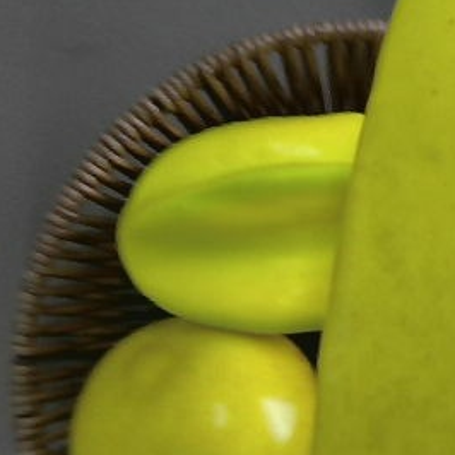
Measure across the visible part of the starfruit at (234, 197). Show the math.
True size: about 6.4 cm
Endpoints: (211, 325), (249, 121)
Apparent size = sqrt((249 - 211)^2 + (325 - 121)^2) = 208 px
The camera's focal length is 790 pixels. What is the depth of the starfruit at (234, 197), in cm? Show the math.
Distance from the camera = focal length * true size / apparent size = 790 * 6.4 / 208 = 24.3 cm
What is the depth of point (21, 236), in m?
0.289
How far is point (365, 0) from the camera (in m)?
0.299
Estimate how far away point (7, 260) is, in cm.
28.8
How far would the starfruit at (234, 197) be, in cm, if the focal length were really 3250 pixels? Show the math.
Distance from the camera = focal length * true size / apparent size = 3250 * 6.4 / 208 = 100.0 cm
